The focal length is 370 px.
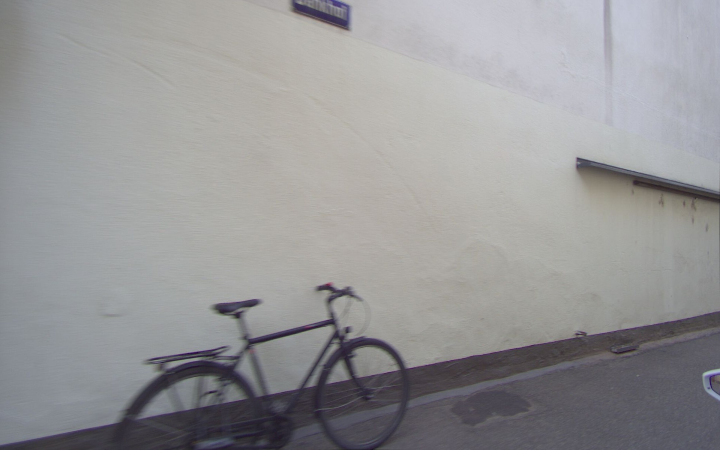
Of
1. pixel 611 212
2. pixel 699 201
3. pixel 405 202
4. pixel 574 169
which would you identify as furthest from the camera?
pixel 699 201

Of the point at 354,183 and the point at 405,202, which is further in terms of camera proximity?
the point at 405,202

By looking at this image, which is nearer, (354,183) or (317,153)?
(317,153)

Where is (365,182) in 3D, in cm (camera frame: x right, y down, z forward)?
(2, -35, 300)

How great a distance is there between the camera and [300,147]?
2.69m

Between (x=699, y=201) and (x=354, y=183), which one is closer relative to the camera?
(x=354, y=183)

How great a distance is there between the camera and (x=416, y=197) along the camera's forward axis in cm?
322

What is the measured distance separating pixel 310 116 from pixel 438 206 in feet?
4.58

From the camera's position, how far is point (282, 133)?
262 centimetres

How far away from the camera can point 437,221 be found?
3.38 meters

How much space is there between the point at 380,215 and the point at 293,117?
1010mm

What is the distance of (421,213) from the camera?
3.28m

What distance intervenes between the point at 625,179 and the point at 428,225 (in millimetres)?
3582

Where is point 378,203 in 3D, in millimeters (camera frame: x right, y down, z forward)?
(132, -195, 3065)

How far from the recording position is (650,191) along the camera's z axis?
5.47 meters

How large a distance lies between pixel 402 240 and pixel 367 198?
1.60ft

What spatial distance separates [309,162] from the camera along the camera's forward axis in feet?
8.98

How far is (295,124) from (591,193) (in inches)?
155

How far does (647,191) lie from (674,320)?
2.21 metres

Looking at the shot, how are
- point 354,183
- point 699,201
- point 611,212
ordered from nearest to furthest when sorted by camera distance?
1. point 354,183
2. point 611,212
3. point 699,201

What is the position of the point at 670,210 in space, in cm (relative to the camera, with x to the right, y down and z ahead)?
(484, -26, 580)

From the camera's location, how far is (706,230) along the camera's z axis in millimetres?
6596

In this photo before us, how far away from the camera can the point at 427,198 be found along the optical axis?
10.8ft
